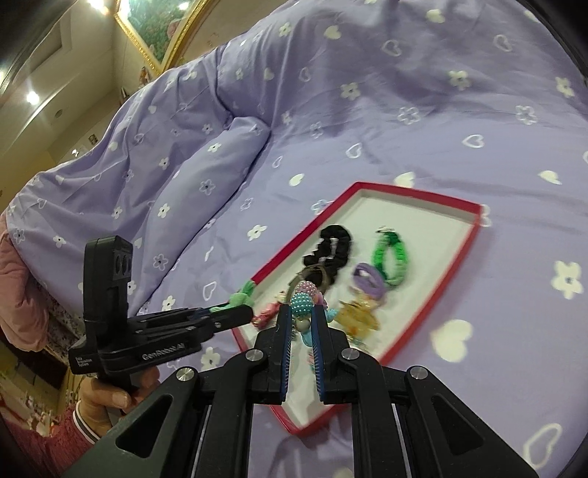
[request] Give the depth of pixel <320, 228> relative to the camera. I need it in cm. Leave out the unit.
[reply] 34
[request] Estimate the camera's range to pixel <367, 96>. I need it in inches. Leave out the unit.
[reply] 15
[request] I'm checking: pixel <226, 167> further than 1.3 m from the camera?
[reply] no
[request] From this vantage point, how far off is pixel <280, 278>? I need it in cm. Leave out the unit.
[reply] 32
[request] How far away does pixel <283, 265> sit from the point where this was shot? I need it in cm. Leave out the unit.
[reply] 33
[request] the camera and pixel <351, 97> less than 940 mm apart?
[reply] yes
